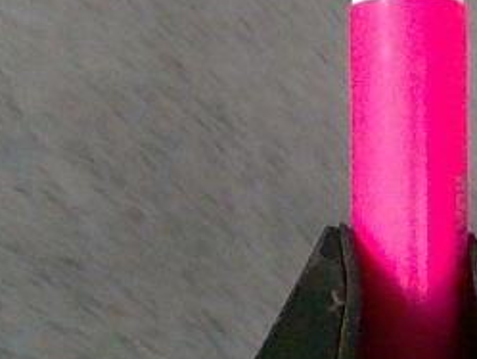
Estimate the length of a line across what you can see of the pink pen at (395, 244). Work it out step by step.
Real span ≈ 1.3 cm
Edges: (357, 244), (466, 244)
Apparent span = 466 − 357 = 109 px
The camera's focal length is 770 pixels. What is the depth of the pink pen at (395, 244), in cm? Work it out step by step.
Distance = focal length × real span / apparent span = 770 × 1.3 / 109 = 9.2 cm
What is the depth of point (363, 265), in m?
0.091
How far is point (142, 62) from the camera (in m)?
0.282
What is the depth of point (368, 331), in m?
0.089
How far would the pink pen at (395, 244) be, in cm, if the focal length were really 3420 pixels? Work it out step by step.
Distance = focal length × real span / apparent span = 3420 × 1.3 / 109 = 40.8 cm
